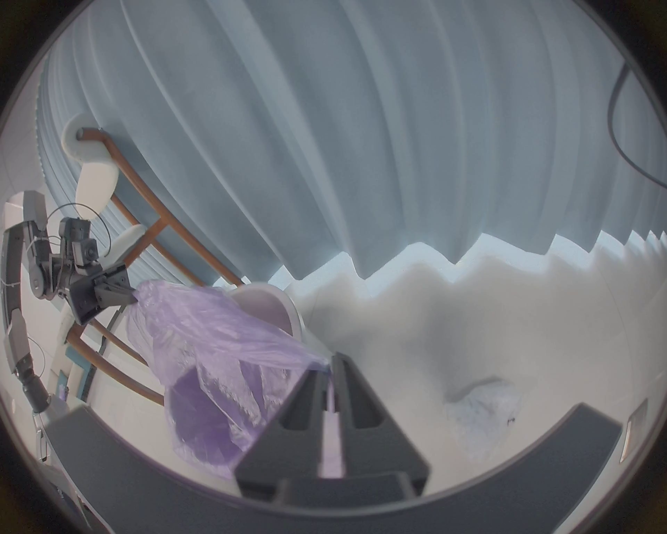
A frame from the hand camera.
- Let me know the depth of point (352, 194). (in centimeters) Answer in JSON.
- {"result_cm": 30.6}
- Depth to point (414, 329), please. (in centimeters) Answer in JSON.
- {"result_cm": 34.2}
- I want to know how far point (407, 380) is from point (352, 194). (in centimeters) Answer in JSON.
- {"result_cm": 35.3}
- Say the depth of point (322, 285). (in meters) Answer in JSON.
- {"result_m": 0.535}
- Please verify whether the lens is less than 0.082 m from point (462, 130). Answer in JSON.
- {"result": false}
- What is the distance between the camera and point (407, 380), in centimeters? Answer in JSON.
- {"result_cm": 28.2}
